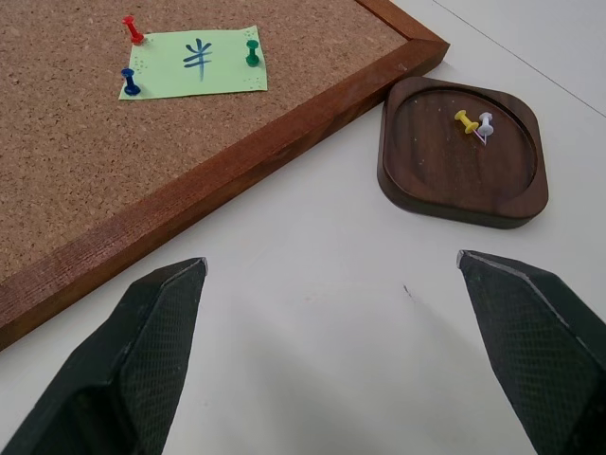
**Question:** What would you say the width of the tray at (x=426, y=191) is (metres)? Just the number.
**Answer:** 0.090

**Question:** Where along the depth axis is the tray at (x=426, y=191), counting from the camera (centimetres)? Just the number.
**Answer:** 18.8

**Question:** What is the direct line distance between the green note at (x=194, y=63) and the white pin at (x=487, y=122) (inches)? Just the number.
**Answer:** 6.6

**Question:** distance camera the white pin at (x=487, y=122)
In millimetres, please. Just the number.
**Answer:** 206

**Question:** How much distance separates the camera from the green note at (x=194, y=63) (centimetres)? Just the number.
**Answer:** 21.2

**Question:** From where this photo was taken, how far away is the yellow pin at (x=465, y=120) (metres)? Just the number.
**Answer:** 0.206

